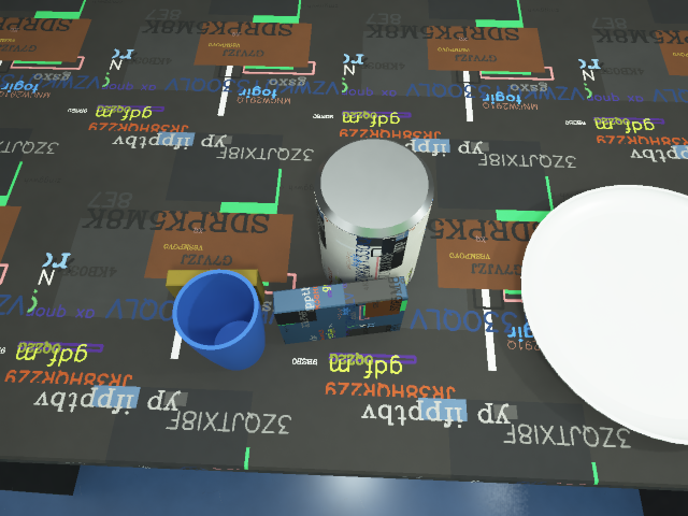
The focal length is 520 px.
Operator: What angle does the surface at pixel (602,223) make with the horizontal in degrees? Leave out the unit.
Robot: 0
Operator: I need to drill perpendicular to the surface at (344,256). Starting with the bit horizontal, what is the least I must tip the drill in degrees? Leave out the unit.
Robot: 0
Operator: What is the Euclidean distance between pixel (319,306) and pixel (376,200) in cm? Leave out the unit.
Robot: 8
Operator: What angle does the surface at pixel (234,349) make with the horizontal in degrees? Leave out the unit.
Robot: 88
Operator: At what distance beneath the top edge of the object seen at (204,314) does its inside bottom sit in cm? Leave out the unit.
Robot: 7
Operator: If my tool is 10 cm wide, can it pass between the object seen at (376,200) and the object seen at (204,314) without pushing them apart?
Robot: No
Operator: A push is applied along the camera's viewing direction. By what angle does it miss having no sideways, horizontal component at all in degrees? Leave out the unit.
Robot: 27
